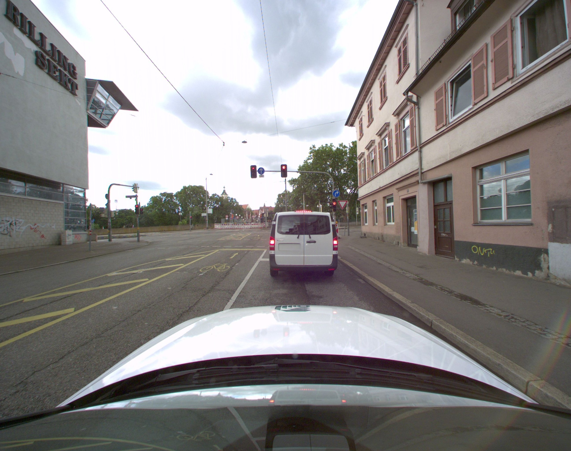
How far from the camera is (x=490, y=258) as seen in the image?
629 cm

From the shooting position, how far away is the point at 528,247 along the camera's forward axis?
207 inches

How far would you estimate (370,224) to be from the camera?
1673cm

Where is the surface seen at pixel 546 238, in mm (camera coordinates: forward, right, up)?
(4890, 5879, -312)

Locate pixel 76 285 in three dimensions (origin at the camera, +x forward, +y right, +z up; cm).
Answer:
(555, -553, -157)

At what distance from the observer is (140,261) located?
902 cm

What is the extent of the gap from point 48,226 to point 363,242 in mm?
22482

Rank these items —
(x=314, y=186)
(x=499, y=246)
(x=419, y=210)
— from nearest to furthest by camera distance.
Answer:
(x=499, y=246), (x=419, y=210), (x=314, y=186)

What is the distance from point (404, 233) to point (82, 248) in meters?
20.3

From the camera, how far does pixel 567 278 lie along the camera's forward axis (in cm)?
452

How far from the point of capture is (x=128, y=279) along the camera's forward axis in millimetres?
5941

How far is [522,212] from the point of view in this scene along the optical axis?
559cm

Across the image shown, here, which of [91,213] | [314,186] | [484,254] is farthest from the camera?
[314,186]

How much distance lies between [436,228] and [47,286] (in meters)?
12.9

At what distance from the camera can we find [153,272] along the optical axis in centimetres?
688

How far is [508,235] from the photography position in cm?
576

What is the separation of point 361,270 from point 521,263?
3.91 metres

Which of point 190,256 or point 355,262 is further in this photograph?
point 190,256

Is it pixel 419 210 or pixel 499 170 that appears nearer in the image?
pixel 499 170

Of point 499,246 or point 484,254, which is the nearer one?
point 499,246

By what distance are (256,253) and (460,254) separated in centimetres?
822

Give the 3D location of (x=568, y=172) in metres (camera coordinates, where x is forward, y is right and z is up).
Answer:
(4.48, 5.85, 1.07)

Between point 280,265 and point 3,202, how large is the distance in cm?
1820
